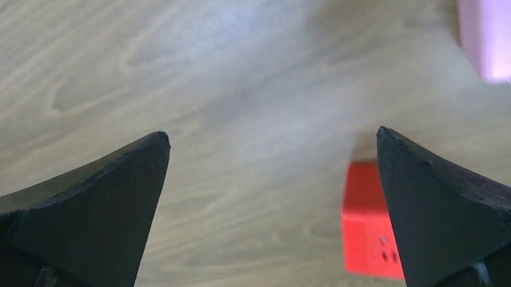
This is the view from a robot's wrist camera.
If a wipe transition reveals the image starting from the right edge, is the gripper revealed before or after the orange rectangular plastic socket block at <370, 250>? After
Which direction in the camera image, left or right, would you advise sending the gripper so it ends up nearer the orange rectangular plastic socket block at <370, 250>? Right
